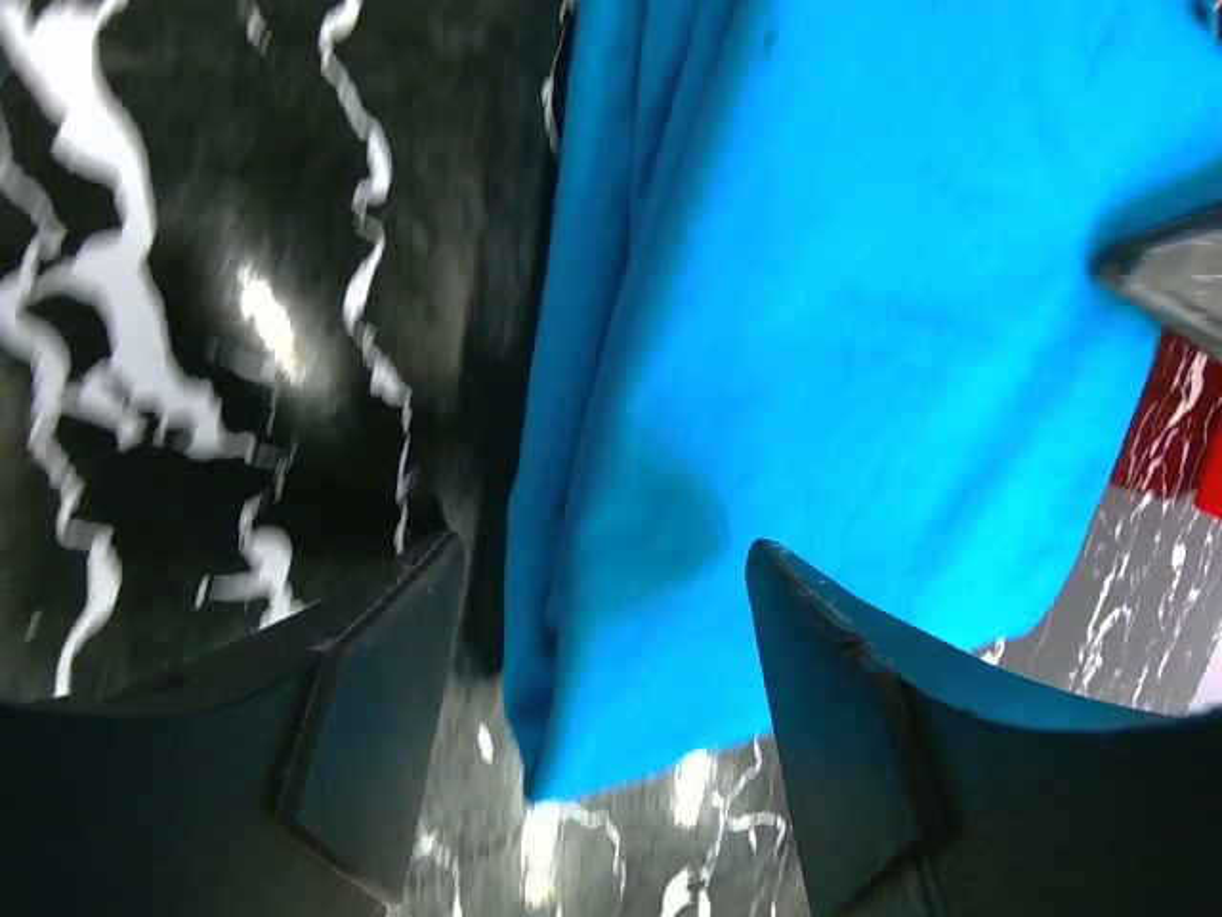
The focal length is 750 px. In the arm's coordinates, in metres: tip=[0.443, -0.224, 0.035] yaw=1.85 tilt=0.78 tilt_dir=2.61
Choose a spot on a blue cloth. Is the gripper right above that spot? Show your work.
Blue cloth: pixel (829, 335)
Spot straight below the gripper: (604, 562)
Gap right in the image ~ 0.051 m
Gap up in the image ~ 0.043 m
Image right, in the arm's axes = (cos(yaw), sin(yaw)) = (cos(1.85), sin(1.85)) = (-0.276, 0.961)
Image up, in the arm's axes = (-sin(yaw), cos(yaw)) = (-0.961, -0.276)
Move = gap right * image right + gap up * image up = 0.051 * (-0.276, 0.961) + 0.043 * (-0.961, -0.276) = (-0.055, 0.037) m
New position = tip + move = (0.443, -0.224) + (-0.055, 0.037) = (0.388, -0.187) m
Distance to move = sqrt((-0.055)**2 + 0.037**2) = 0.066 m
Lined up (within 0.02 m)? 0.066 >= 0.02, so no
